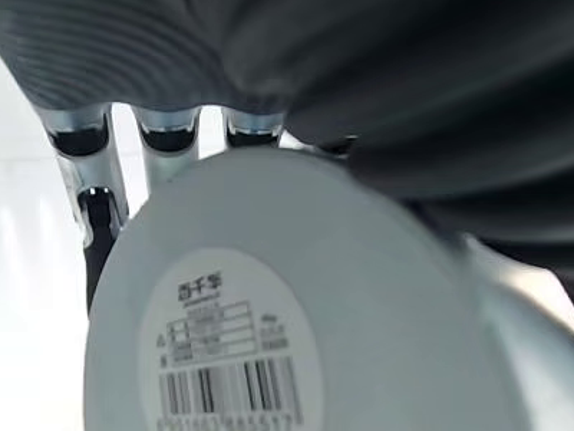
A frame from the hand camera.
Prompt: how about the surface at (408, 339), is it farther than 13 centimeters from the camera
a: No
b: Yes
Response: a

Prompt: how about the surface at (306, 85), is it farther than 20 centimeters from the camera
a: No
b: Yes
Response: a

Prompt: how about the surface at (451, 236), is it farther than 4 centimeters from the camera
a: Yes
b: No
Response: a

